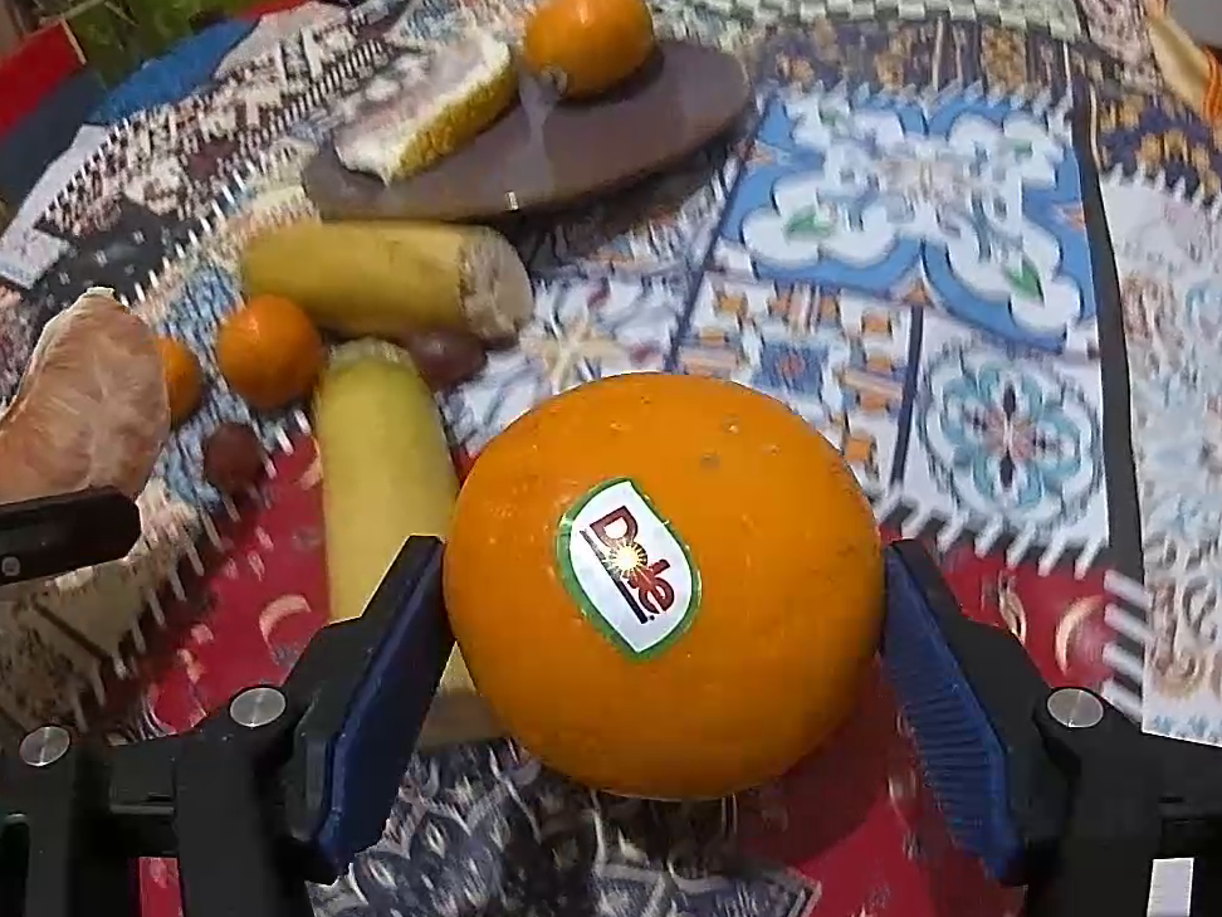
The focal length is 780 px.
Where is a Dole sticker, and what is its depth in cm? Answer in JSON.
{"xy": [629, 571], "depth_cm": 9.7}
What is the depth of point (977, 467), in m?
0.197
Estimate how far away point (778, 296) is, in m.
0.230
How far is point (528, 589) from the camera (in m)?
0.098
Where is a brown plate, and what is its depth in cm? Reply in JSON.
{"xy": [544, 151], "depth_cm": 31.3}
